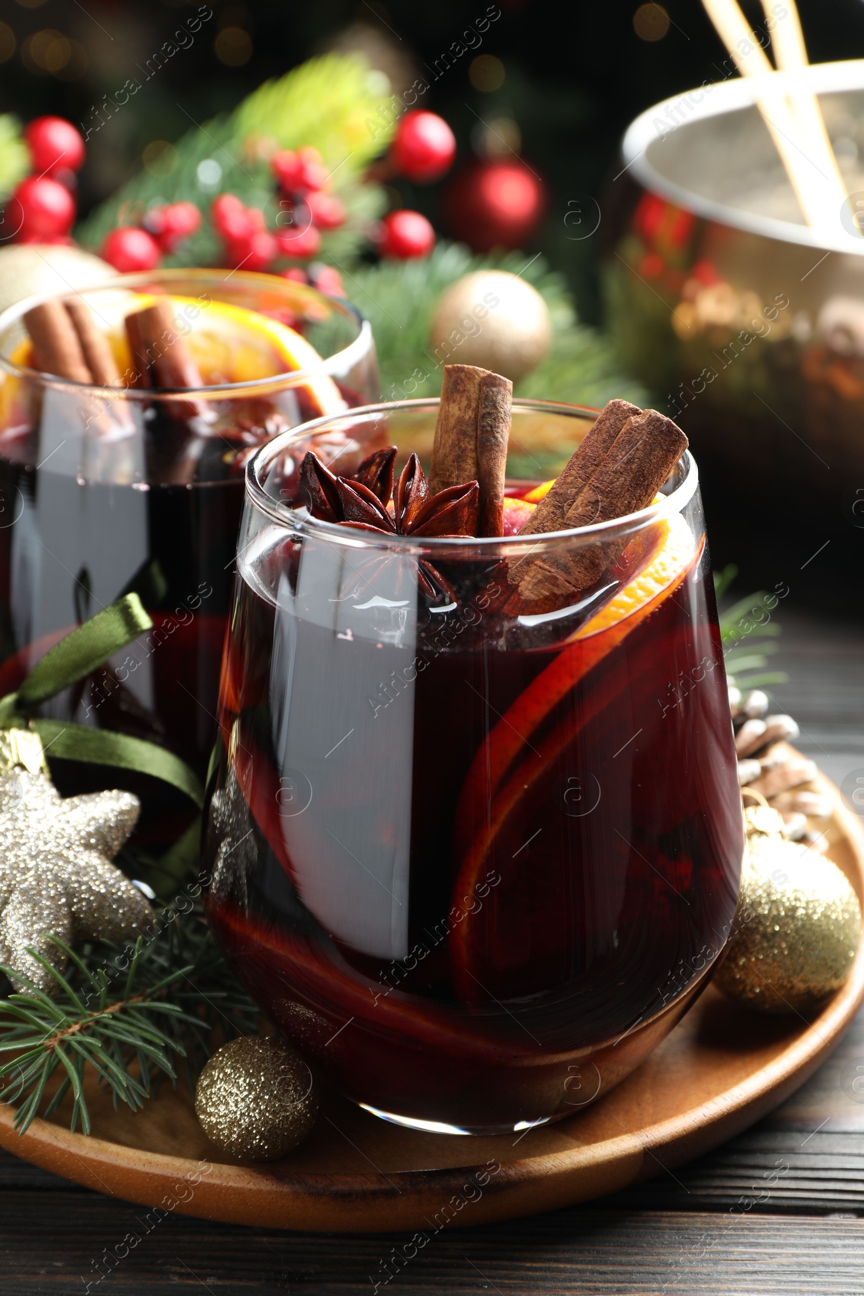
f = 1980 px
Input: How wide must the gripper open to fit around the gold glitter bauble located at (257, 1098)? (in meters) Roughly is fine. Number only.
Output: 0.02
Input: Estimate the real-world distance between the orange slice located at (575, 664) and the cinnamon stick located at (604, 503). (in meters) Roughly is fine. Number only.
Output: 0.03
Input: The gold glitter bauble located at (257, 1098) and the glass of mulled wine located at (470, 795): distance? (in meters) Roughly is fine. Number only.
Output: 0.06
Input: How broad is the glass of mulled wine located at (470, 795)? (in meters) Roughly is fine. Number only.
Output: 0.07
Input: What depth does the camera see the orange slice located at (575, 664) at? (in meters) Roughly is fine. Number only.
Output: 0.26
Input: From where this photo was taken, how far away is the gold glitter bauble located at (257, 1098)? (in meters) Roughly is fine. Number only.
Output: 0.28
